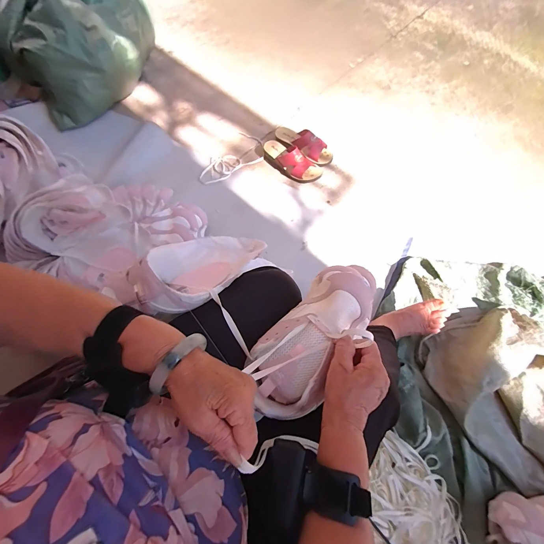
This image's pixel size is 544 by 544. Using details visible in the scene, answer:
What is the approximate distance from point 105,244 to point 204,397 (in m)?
0.585

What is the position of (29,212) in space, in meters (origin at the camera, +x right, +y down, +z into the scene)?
(-0.525, -0.130, 0.624)

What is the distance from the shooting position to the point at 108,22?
1.058m

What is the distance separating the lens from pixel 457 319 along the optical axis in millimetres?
754

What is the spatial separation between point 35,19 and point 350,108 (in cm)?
107.9

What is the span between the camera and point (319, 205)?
0.937m

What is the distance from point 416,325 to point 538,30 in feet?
5.188

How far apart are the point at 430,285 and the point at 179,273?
2.232ft

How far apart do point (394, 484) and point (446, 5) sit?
1955mm

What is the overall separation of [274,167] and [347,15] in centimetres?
105.6

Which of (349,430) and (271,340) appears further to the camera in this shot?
(271,340)

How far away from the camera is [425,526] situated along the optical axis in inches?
23.09

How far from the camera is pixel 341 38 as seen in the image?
51.67 inches

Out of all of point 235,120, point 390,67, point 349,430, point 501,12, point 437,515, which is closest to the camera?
point 349,430

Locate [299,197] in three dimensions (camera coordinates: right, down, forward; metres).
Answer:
(0.089, -0.246, 0.950)

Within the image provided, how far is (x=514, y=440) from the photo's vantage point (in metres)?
0.662

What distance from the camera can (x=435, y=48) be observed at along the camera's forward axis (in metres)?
1.241

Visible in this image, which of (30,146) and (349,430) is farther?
(30,146)

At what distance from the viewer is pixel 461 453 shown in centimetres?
65.1

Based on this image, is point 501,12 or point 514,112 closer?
point 514,112

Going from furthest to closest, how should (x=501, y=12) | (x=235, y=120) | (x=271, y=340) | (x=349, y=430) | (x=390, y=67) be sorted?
(x=501, y=12) → (x=390, y=67) → (x=235, y=120) → (x=271, y=340) → (x=349, y=430)

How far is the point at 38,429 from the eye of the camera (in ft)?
0.697

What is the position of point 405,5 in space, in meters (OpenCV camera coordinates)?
(0.640, -1.281, 1.384)
